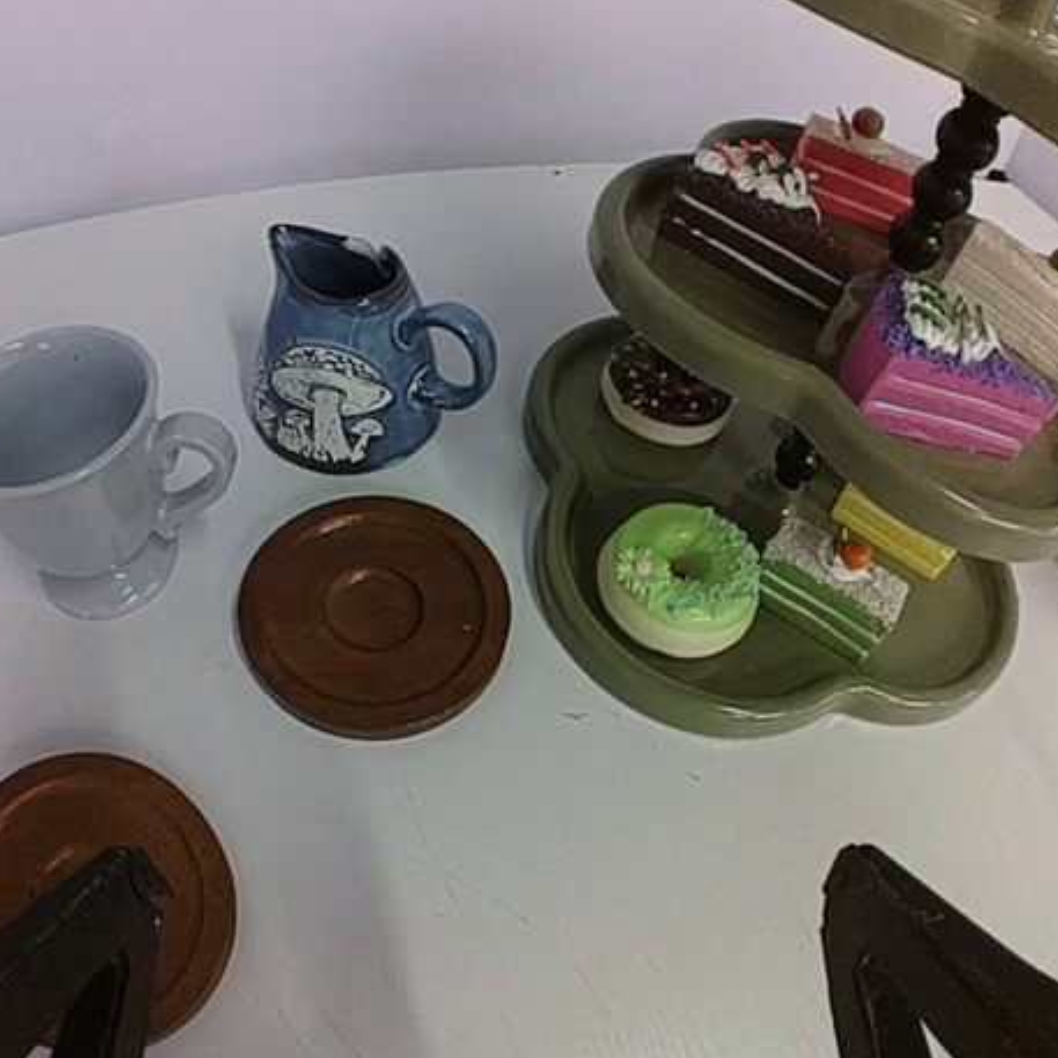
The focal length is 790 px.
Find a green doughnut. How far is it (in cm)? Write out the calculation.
Pixel: (681, 568)
Endpoints: (598, 581), (758, 581)
Apparent span = 758 − 598 = 160 px
Physical span ≈ 6.6 cm
Depth = focal length × physical span ÷ apparent span = 790 × 6.6 ÷ 160 = 32.6 cm
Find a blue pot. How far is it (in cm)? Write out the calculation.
Pixel: (350, 394)
Endpoints: (364, 471), (388, 248)
Apparent span = √((388 − 364)² + (471 − 248)²) = 224 px
Physical span ≈ 10.3 cm
Depth = focal length × physical span ÷ apparent span = 790 × 10.3 ÷ 224 = 36.3 cm
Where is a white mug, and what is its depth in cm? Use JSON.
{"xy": [52, 438], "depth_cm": 28.7}
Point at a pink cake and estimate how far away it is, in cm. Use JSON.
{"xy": [927, 371], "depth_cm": 20.9}
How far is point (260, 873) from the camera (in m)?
0.244
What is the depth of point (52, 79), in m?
0.422
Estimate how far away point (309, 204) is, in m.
0.521
